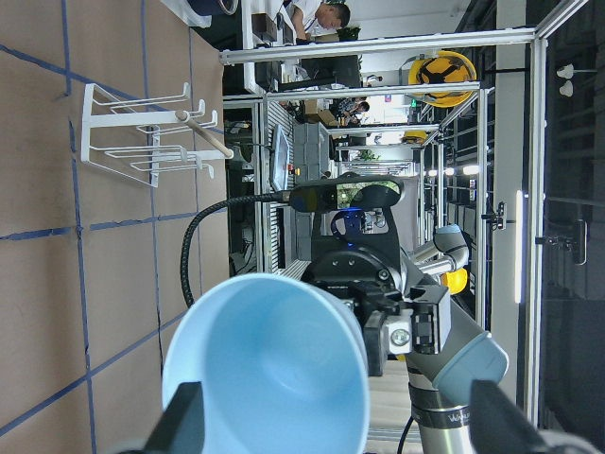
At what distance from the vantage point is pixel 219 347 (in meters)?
0.188

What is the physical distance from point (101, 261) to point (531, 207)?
111.4 centimetres

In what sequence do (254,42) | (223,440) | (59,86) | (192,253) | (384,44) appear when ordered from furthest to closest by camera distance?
(254,42), (384,44), (192,253), (59,86), (223,440)

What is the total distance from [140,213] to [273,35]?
1488 millimetres

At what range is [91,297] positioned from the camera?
28.33 inches

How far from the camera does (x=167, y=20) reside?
0.992m

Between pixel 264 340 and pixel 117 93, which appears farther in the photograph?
pixel 117 93

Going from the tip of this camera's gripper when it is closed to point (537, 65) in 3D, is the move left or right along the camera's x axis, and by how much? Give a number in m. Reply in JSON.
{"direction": "right", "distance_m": 0.595}

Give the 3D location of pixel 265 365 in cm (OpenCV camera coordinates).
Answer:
(-2.0, 6.7, 20.9)

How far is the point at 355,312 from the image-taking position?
25.8 cm

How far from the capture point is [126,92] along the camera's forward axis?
0.825 metres

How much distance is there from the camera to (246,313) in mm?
195

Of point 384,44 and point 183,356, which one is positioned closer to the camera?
point 183,356

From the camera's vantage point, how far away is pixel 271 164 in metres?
1.903

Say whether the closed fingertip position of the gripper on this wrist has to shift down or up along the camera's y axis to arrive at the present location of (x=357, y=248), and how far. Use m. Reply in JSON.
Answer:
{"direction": "up", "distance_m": 0.043}

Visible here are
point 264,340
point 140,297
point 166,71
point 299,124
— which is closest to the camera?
point 264,340

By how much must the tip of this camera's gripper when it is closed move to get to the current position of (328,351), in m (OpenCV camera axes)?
(-0.001, 0.001, 0.047)

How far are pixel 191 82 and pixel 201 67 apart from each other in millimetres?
90

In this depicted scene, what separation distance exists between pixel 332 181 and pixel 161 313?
74.5 cm

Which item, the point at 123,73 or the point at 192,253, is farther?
the point at 192,253

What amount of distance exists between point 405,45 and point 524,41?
314 mm

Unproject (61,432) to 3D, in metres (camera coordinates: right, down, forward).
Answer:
(-0.365, 0.308, 0.650)

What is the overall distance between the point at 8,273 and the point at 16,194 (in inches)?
4.09

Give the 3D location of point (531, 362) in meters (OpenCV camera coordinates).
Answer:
(0.699, 0.423, 1.354)

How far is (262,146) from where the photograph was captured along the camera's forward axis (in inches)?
74.98

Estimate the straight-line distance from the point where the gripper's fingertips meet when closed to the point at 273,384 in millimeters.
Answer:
58

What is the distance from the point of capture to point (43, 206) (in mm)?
617
